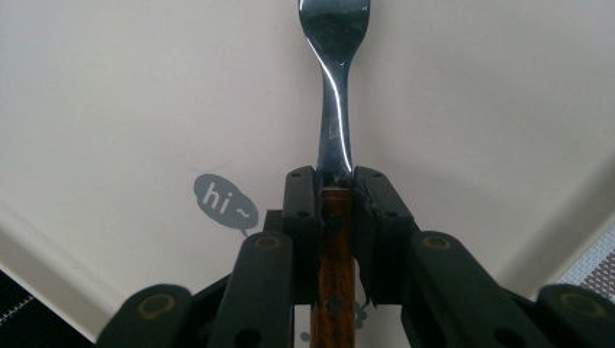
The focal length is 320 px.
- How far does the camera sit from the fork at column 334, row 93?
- Approx. 9.1 cm
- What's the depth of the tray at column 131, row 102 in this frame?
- Approx. 13.9 cm
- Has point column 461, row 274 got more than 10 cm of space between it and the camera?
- No
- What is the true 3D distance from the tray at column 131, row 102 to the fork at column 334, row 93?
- Approx. 9.9 cm
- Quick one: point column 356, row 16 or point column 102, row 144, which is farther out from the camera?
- Point column 102, row 144
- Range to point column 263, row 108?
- Approx. 13.1 cm
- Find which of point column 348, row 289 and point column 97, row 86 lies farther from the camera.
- Point column 97, row 86
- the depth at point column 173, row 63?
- Approx. 13.4 cm
